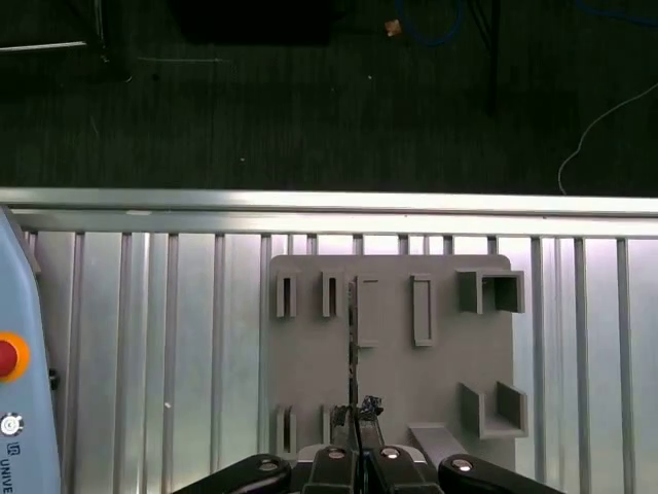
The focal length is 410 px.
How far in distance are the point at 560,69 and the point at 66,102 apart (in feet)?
4.870

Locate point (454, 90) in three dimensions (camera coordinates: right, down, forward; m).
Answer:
(0.380, -0.485, 1.211)

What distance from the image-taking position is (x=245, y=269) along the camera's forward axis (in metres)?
0.349

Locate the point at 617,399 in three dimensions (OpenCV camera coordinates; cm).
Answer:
(25.5, 13.0, 35.5)

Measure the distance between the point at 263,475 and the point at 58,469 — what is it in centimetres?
29.6

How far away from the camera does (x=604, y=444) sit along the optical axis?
35.2 centimetres

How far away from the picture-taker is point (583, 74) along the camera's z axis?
1.241m

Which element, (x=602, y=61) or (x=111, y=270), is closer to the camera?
(x=111, y=270)

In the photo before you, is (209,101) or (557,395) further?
(209,101)

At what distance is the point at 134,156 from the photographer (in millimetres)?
1168

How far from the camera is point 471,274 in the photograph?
32.1 cm

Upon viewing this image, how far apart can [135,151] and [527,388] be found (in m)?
1.169

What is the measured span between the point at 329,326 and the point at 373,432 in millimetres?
209

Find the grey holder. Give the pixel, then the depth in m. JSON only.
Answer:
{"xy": [410, 382], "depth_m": 0.342}

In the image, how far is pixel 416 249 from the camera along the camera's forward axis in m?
0.355

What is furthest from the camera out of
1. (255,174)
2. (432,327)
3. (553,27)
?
(553,27)

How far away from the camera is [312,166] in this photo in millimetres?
1177

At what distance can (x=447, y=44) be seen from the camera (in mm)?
1219
